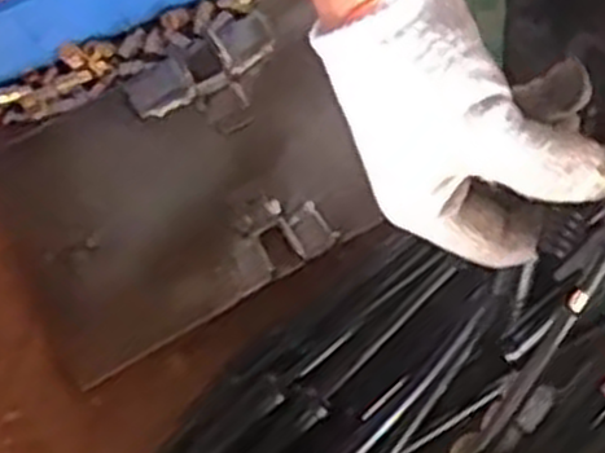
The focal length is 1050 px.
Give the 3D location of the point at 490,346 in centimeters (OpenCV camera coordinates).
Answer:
(11.0, 6.9, 60.7)

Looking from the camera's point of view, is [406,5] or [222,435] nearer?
[406,5]

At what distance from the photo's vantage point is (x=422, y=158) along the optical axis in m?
0.43

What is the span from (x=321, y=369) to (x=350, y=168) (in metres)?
0.14

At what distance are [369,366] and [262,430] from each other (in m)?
0.07

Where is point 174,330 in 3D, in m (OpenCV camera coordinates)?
(-0.074, 0.061, 0.651)

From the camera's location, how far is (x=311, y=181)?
66.9 cm

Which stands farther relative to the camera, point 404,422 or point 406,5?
point 404,422

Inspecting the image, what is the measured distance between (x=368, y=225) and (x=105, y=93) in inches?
7.99

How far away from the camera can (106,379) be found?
0.65 metres

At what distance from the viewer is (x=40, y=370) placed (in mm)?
669

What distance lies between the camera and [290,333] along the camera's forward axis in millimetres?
622

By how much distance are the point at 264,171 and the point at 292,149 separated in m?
0.02

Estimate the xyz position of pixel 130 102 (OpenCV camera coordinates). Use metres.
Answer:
(-0.110, -0.082, 0.705)

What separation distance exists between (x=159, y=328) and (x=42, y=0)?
0.705ft

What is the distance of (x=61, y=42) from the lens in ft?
2.34

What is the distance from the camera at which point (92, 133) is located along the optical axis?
0.70m

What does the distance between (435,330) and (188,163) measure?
0.20 m

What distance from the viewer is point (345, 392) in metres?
0.59

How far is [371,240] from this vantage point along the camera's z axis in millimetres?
644

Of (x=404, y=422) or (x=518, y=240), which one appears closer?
(x=518, y=240)
